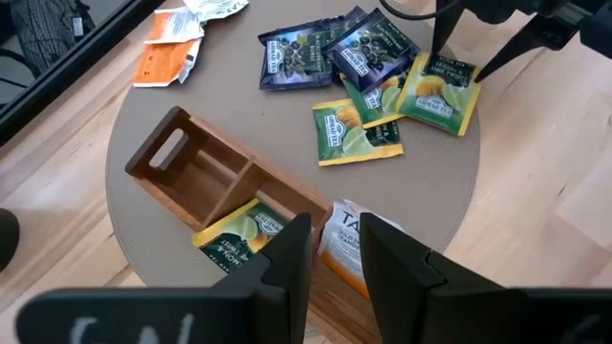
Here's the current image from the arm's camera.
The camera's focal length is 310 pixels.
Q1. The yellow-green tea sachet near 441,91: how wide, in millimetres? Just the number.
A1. 64

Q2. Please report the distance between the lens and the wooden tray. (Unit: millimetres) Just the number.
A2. 297

